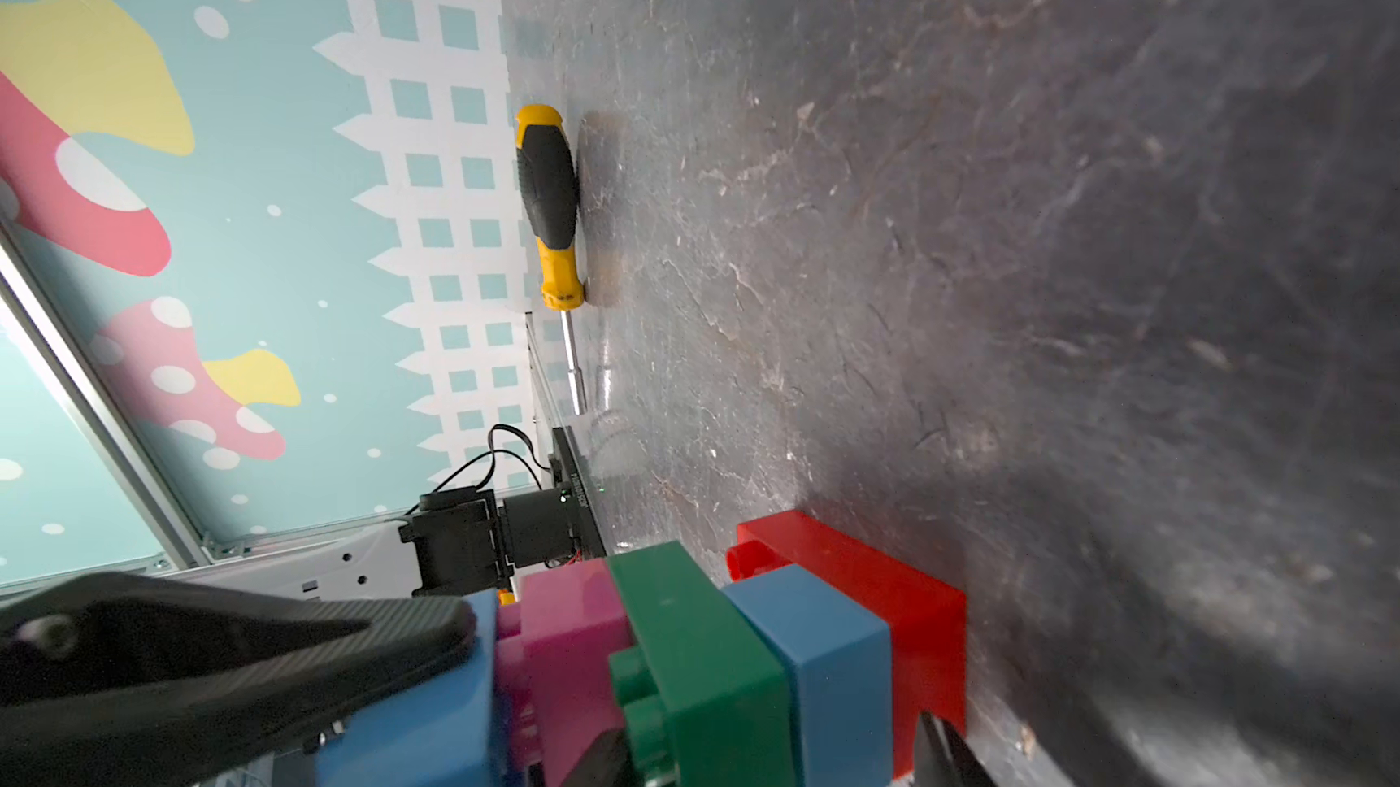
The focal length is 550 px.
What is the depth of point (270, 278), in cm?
56.5
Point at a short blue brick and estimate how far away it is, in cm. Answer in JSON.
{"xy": [820, 633], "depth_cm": 9.4}
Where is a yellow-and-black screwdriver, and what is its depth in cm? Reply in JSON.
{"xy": [550, 186], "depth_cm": 31.6}
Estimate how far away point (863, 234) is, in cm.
11.5
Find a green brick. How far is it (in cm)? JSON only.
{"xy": [702, 694], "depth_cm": 8.3}
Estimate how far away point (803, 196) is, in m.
0.131
